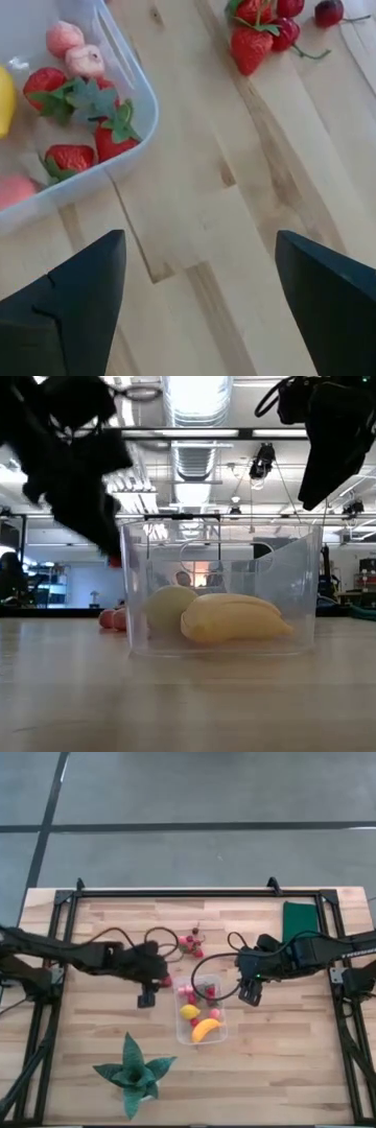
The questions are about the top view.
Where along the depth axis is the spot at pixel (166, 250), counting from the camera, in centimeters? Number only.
24.9
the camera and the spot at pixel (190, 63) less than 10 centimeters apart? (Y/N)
N
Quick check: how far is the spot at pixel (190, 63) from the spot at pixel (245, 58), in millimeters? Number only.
45
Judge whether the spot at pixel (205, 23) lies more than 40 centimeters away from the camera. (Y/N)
N
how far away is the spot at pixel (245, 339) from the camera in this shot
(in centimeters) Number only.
24.5
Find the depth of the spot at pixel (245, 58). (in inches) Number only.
10.4
